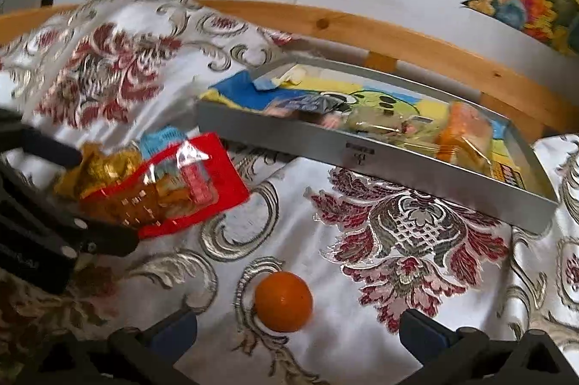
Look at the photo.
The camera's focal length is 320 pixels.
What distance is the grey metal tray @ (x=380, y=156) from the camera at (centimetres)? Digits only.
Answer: 24.2
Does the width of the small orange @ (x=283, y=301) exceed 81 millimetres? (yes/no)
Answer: No
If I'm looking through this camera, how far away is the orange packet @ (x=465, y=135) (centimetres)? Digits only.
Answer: 23.9
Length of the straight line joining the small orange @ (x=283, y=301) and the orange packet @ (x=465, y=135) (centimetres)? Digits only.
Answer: 20.8
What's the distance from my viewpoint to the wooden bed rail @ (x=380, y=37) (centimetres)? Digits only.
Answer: 40.9
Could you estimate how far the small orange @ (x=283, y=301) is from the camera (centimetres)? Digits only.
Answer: 18.0
